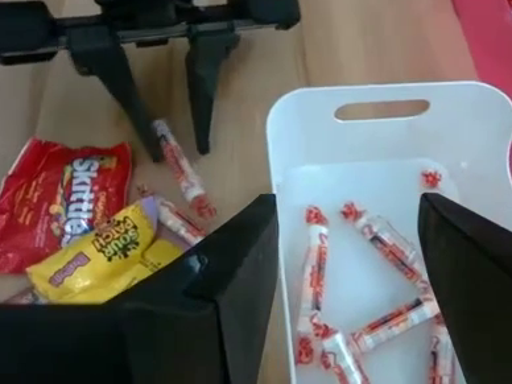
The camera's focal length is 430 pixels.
Give your best guess for how wide the yellow wrapper seen at (103, 254) is. 2.8 cm.
